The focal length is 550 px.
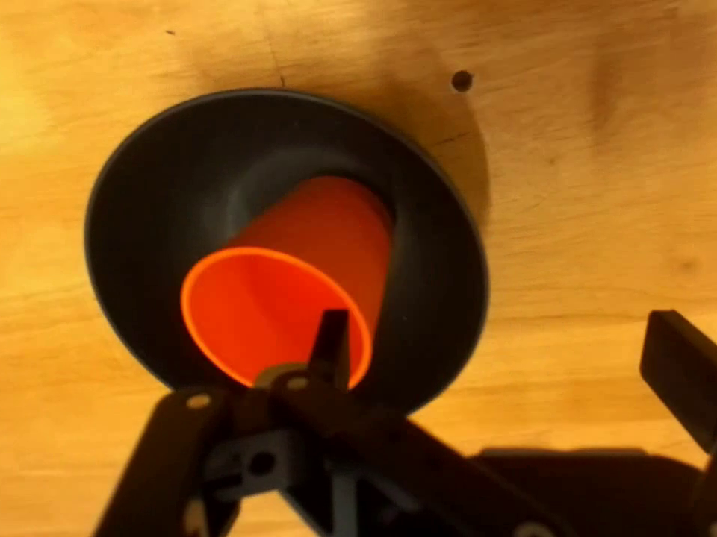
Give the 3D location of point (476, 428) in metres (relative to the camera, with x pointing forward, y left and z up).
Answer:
(0.357, -0.078, -0.106)

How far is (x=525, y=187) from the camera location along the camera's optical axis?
0.875 feet

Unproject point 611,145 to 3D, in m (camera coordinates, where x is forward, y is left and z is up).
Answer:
(0.249, -0.118, 0.058)

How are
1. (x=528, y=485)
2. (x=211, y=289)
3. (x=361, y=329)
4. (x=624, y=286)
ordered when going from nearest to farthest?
(x=528, y=485)
(x=361, y=329)
(x=211, y=289)
(x=624, y=286)

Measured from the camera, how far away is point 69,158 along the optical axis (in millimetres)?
297

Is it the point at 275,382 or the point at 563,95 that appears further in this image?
the point at 563,95

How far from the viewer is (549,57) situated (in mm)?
234

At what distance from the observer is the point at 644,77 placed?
23.2 cm

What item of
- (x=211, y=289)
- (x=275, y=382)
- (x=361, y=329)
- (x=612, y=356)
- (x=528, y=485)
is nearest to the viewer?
(x=528, y=485)

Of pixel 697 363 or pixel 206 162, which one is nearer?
pixel 697 363

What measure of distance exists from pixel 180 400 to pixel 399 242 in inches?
7.51

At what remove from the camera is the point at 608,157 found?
252 mm

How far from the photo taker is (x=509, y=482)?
8.3cm

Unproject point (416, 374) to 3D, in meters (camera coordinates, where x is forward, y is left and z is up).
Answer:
(0.273, -0.029, -0.054)

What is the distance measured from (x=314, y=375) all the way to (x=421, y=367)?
0.161 metres

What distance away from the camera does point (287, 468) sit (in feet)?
0.383

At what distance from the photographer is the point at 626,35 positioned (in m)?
0.225

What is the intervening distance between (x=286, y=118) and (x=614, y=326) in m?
0.210

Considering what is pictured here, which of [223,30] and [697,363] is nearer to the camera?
[697,363]

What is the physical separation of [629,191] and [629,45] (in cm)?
6.8

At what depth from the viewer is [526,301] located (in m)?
0.301

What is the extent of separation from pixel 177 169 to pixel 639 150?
0.714ft

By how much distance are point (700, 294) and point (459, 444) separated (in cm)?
17.7
